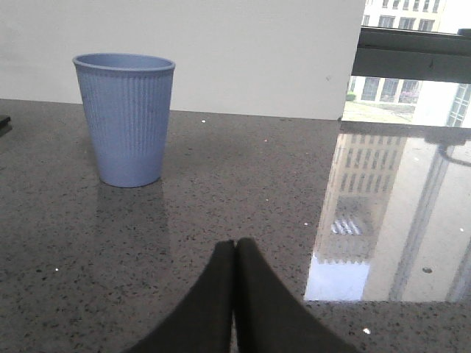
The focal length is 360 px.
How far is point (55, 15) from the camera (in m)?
0.508
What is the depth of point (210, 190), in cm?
33.6
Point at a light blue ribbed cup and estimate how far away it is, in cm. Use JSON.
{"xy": [125, 87], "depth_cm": 27.7}
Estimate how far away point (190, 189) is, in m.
0.335
